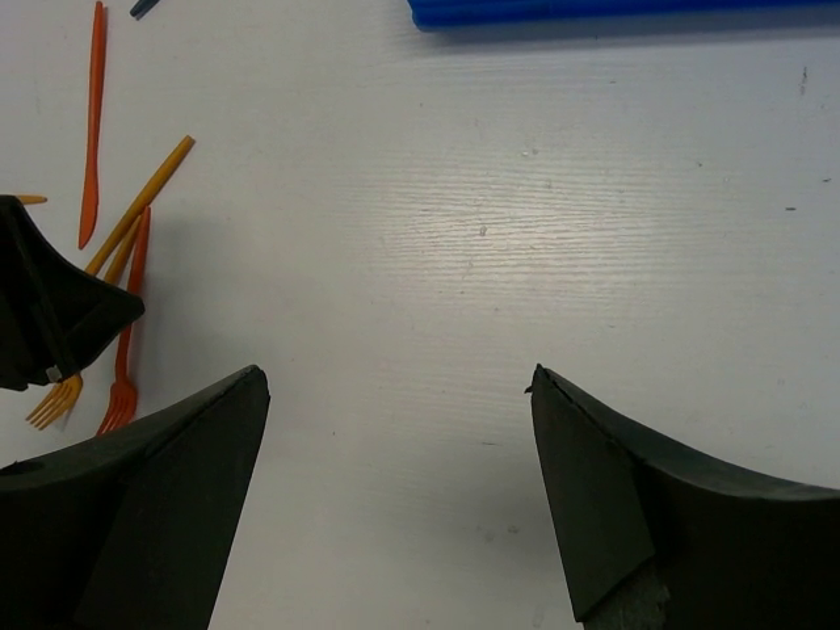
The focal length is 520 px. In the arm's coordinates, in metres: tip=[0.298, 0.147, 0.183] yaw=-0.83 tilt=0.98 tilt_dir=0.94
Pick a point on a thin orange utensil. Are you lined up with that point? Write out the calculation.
Thin orange utensil: pixel (95, 108)
Where the gripper would land if lowered vertically: (488, 367)
Offset right in the image ≈ -0.302 m
Offset up in the image ≈ 0.194 m
Image right, in the arm's axes = (cos(yaw), sin(yaw)) = (cos(-0.83), sin(-0.83)) = (0.675, -0.738)
Image up, in the arm's axes = (-sin(yaw), cos(yaw)) = (0.738, 0.675)
Move = offset right · image right + offset up · image up = -0.302 · (0.675, -0.738) + 0.194 · (0.738, 0.675) = (-0.061, 0.354) m
Goal = tip + move = (0.298, 0.147) + (-0.061, 0.354) = (0.237, 0.501) m
Length of the move = √((-0.061)² + 0.354²) = 0.359 m
Lined up (within 0.02 m)? 0.359 ≥ 0.02, so no
